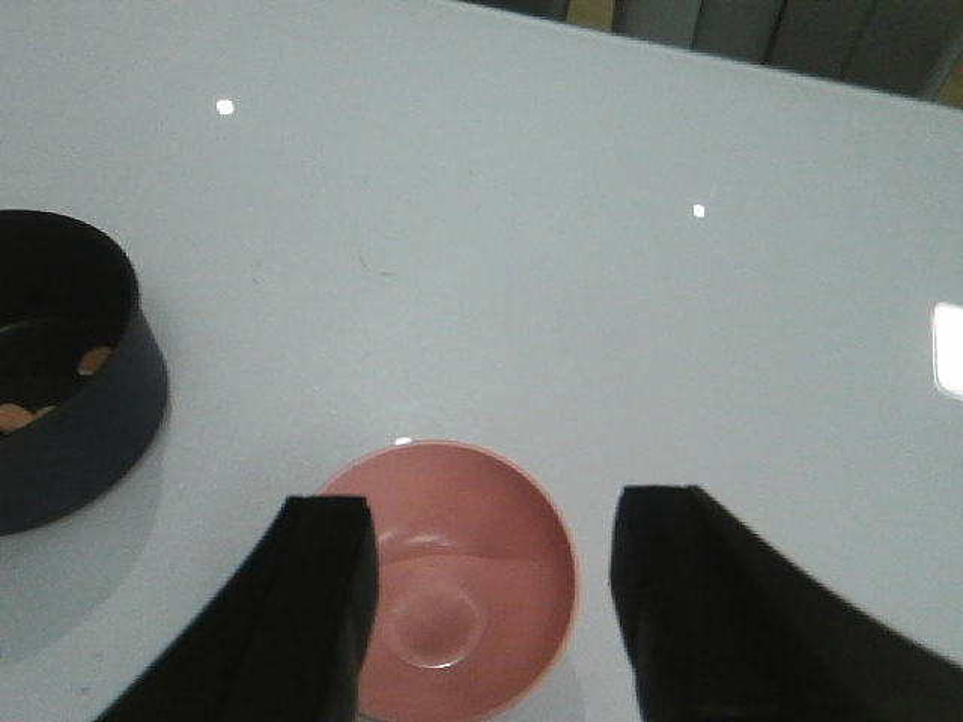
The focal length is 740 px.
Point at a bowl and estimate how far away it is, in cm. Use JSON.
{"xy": [82, 361], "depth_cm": 46.7}
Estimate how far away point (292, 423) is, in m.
0.45
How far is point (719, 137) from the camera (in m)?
0.66
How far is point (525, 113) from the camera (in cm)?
67.1
